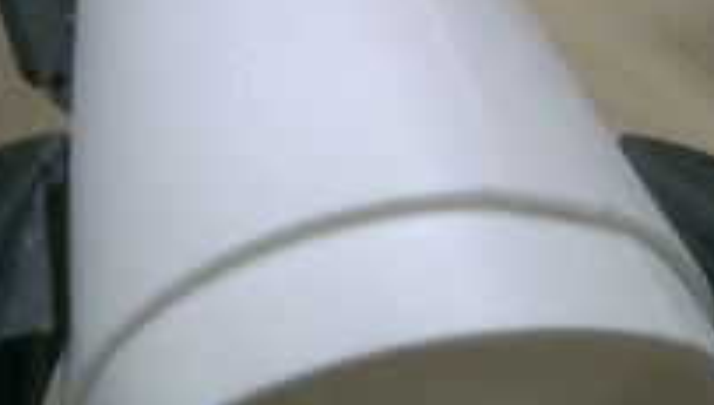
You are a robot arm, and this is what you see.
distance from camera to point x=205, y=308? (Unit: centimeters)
5.1 centimeters
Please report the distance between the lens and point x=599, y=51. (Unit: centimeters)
28.3 centimeters
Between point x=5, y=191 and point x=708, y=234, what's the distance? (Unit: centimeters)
6.8 centimeters
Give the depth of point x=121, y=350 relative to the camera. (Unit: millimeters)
54 millimeters
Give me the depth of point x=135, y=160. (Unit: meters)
0.064 meters
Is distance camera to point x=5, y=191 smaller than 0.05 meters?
nope
